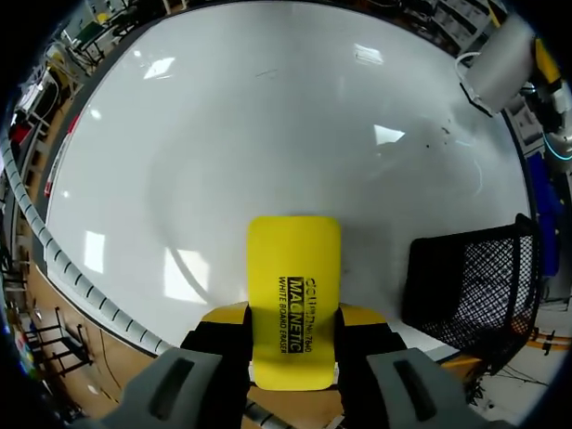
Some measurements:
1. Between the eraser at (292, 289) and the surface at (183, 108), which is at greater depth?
The surface at (183, 108) is the more distant one.
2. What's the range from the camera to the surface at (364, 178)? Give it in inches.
The camera is 5.6 in from the surface at (364, 178).
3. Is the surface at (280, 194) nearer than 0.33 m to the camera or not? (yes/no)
Yes
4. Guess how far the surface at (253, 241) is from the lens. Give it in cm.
Roughly 10.5 cm.
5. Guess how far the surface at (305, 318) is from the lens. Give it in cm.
It's about 9.6 cm away.
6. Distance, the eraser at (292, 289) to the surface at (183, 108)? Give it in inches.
Estimated: 7.3 in.
